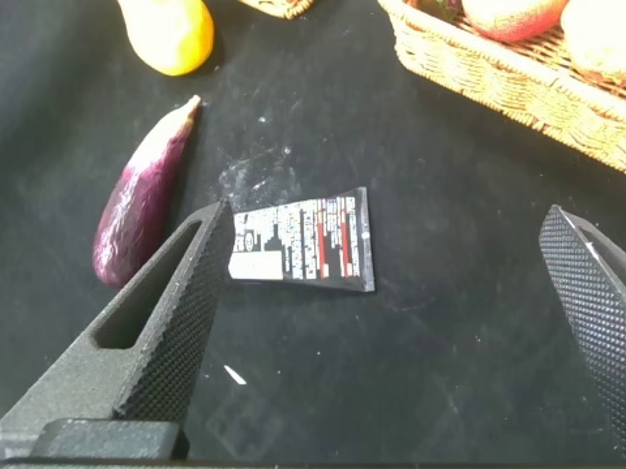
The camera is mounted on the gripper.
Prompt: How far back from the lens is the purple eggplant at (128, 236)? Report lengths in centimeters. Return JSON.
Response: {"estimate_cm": 33.1}

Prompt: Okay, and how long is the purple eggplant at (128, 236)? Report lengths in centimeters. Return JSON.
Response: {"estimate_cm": 14.5}

